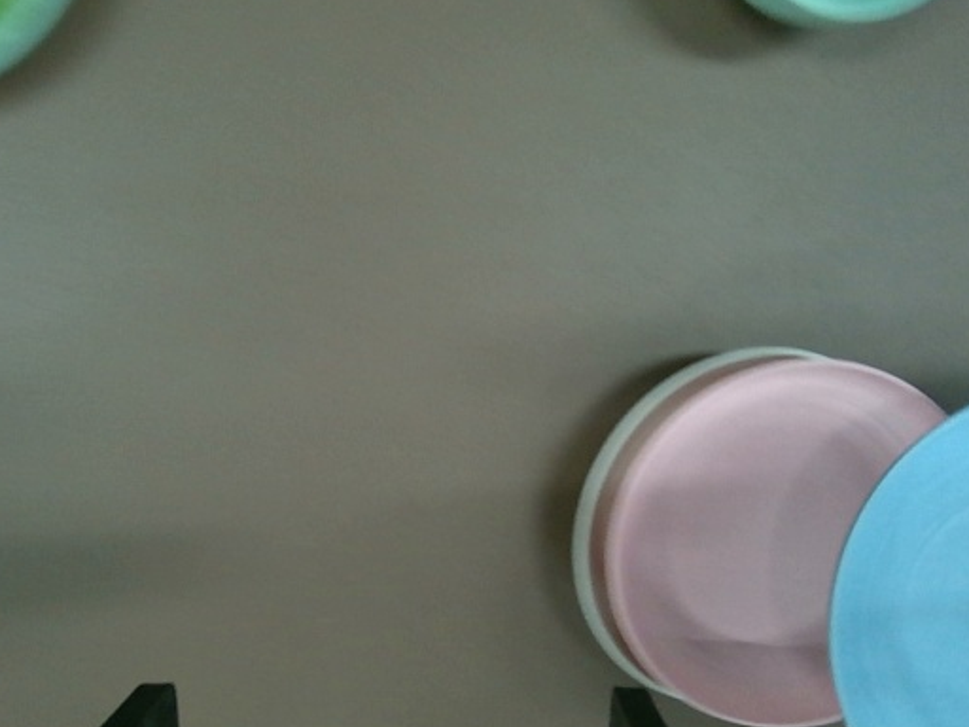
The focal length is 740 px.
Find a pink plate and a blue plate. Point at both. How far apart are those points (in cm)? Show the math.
Pink plate: pixel (742, 493), depth ≈ 36.7 cm
Blue plate: pixel (935, 595), depth ≈ 32.2 cm
Gap across the image ≈ 8.0 cm
Depth gap = 36.7 - 32.2 = 4.5 cm
Straight-line distance = √(gap across the image² + depth gap²) = √(8.0² + 4.5²) = 9.2 cm
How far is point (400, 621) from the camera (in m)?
0.390
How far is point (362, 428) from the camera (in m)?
0.367
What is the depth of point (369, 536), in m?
0.378
